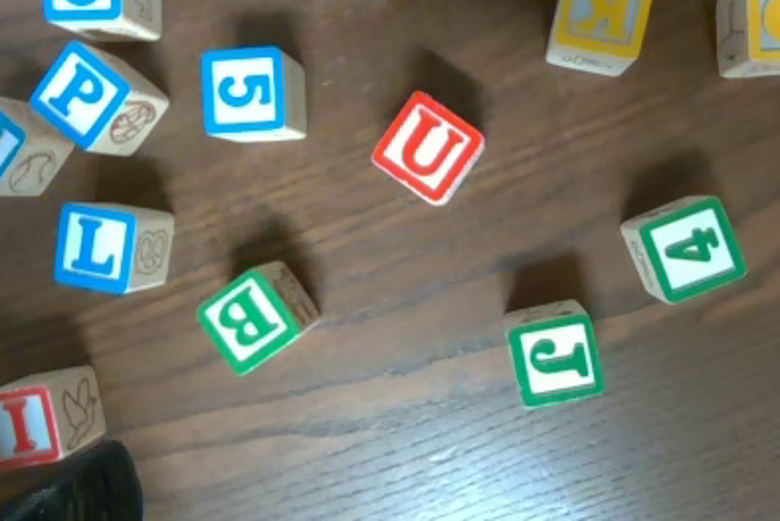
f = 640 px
(1) Which side of the yellow-faced cube near (779, 8), left or right in the image, would need padding to protect it from a sideways knock against the blue-lettered cube near (97, 100)?
Solution: left
(2) If the photo is rotated 180 degrees, on which side of the yellow-faced cube near (779, 8) does the blue-lettered cube near (97, 100) appear, left or right?
Solution: right
(3) Scanning this photo from top to bottom, which do you reach first, the yellow-faced cube near (779, 8) or the blue-lettered cube near (97, 100)?
Solution: the yellow-faced cube
(4) Tearing strips off a print of this image starting at its bottom, which of the yellow-faced cube near (779, 8) or the red-lettered cube near (428, 151) is torn away first?
Solution: the red-lettered cube
